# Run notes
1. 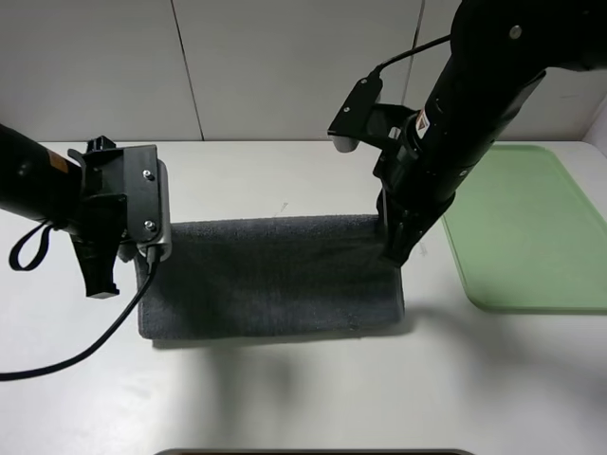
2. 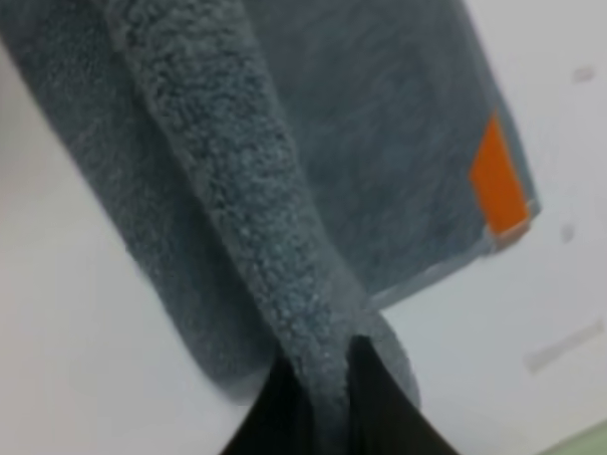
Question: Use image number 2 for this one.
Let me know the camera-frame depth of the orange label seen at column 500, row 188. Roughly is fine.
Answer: around 10 in

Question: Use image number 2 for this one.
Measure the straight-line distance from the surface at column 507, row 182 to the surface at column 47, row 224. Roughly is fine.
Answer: around 7 in

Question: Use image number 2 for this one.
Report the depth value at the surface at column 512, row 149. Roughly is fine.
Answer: around 10 in

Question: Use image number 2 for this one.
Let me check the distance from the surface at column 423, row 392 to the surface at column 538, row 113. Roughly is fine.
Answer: around 5 in

